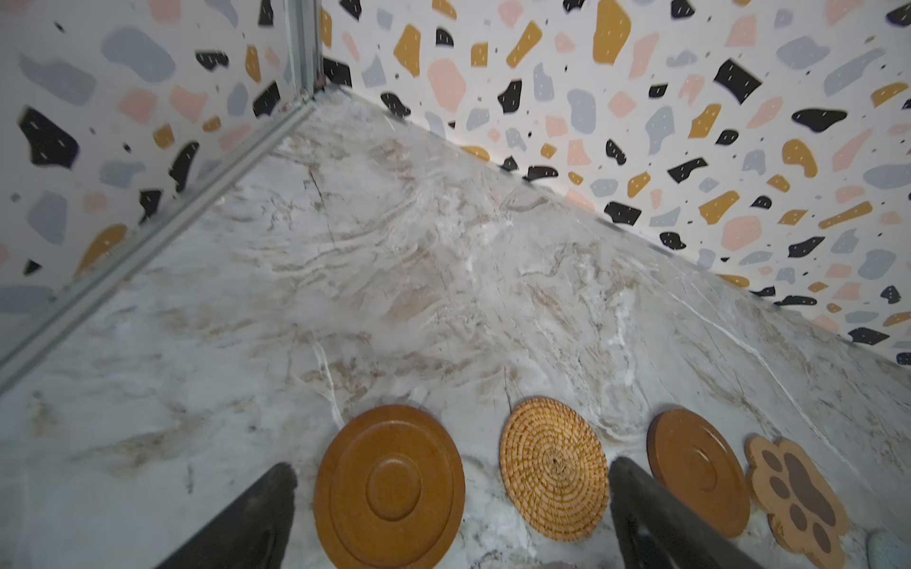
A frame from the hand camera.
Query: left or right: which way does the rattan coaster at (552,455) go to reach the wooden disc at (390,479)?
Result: Left.
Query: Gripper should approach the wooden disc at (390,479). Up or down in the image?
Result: Down.
